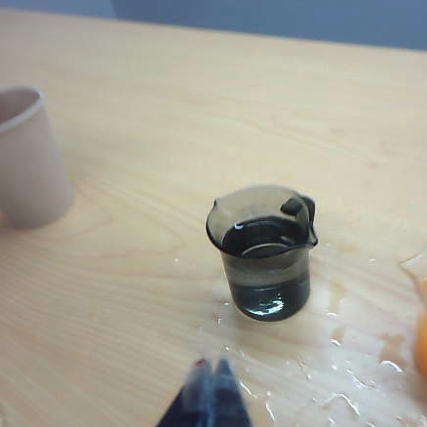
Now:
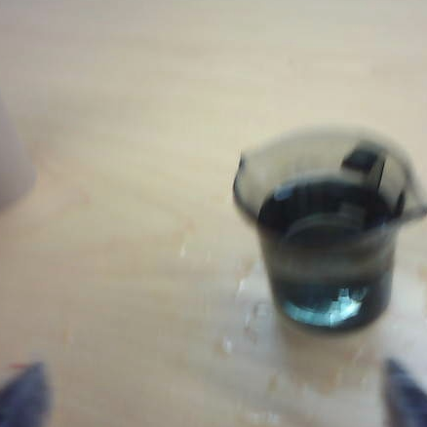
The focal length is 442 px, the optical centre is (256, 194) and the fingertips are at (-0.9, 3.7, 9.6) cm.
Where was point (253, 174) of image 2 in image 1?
[222, 213]
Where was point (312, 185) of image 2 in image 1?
[261, 223]
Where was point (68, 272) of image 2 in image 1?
[96, 271]
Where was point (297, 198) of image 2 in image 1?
[251, 231]
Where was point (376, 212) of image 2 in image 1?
[298, 242]
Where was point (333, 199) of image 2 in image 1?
[274, 232]
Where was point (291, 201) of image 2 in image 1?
[247, 233]
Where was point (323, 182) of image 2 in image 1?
[268, 221]
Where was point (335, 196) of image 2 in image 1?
[276, 231]
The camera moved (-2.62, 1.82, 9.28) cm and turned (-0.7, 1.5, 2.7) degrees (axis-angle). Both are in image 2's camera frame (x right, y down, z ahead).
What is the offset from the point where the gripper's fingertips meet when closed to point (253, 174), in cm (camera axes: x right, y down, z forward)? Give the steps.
Same point in image 1: (222, 213)
Lens distortion: small
Corrected for the turn = (222, 213) rotated by (0.7, -1.5, -2.7) degrees = (211, 209)
Disparity in x = 211 − 253 = -42 px
Pixels from centre = 211 − 256 = -45 px
Depth = (focal length × move right − pixels from centre × move ahead) / disparity = (442 × (-2.62) − (-45) × 9.28) / (-42) = (-1158.04 − (-417.6)) / (-42) = -740.44 / (-42) = 17.6 cm
Right of the camera = (x − centre x) × depth / focal length = (253 − 256) × 17.6 / 442 = -0.1 cm
Down from the camera = (y − centre y) × depth / focal length = (174 − 194) × 17.6 / 442 = -0.8 cm
From the fingertips = (right, down, depth) − fingertips = (-0.1, -0.8, 17.6) − (-0.9, 3.7, 9.6) = (0.8, -4.5, 8.0) cm
Would the fingertips close on that exact spot? no
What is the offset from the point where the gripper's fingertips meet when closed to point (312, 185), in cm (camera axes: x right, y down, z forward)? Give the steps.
Same point in image 1: (261, 223)
Lens distortion: small
Corrected for the turn = (261, 223) rotated by (0.7, -1.5, -2.7) degrees = (251, 218)
Disparity in x = 251 − 312 = -61 px
Pixels from centre = 251 − 256 = -5 px
Depth = (focal length × move right − pixels from centre × move ahead) / disparity = (442 × (-2.62) − (-5) × 9.28) / (-61) = (-1158.04 − (-46.4)) / (-61) = -1111.64 / (-61) = 18.2 cm
Right of the camera = (x − centre x) × depth / focal length = (312 − 256) × 18.2 / 442 = 2.3 cm
Down from the camera = (y − centre y) × depth / focal length = (185 − 194) × 18.2 / 442 = -0.4 cm
From the fingertips = (right, down, depth) − fingertips = (2.3, -0.4, 18.2) − (-0.9, 3.7, 9.6) = (3.2, -4.1, 8.6) cm
Would the fingertips close on that exact spot? no
